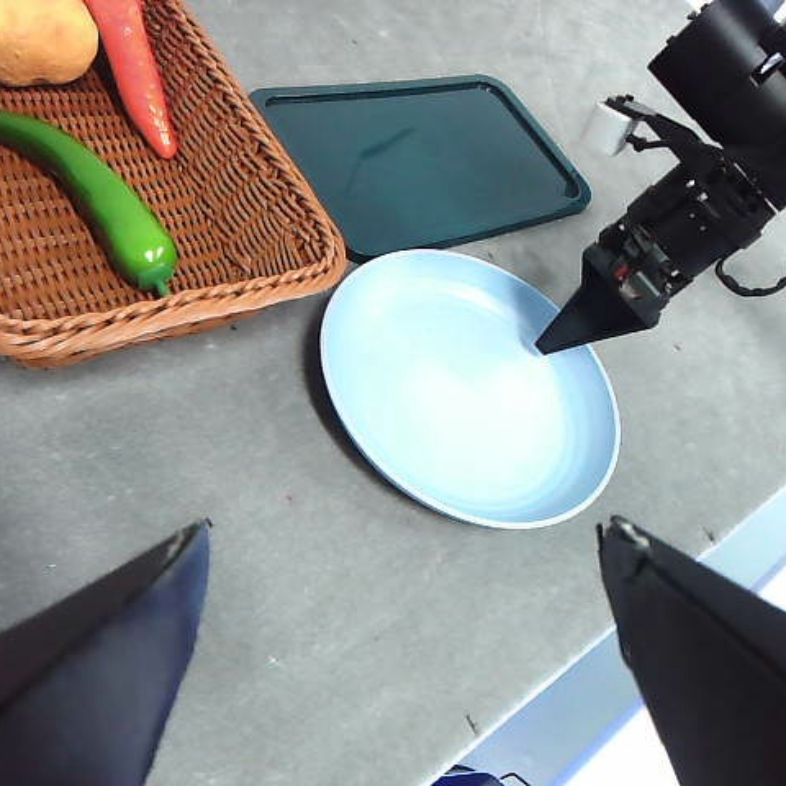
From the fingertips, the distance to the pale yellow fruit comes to 40.9 cm.
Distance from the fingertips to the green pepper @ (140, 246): 29.9 cm.
